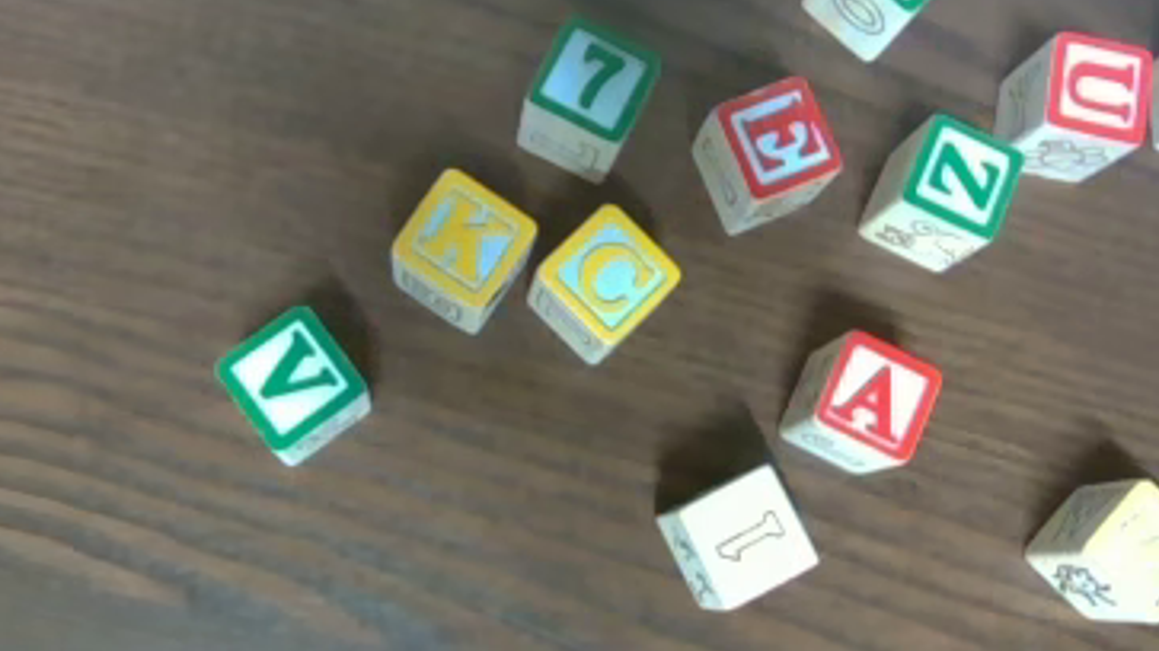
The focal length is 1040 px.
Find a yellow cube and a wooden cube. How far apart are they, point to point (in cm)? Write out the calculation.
Yellow cube: at (605, 279), depth ≈ 28.3 cm
Wooden cube: at (1125, 553), depth ≈ 28.5 cm
Gap in the image plane ≈ 16.3 cm
Depth gap = 28.5 − 28.3 = 0.2 cm
Total distance = √(gap in the image plane² + depth gap²) = √(16.3² + 0.2²) = 16.3 cm
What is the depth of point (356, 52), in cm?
31.7
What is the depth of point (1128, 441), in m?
0.320
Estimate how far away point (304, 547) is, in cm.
30.0
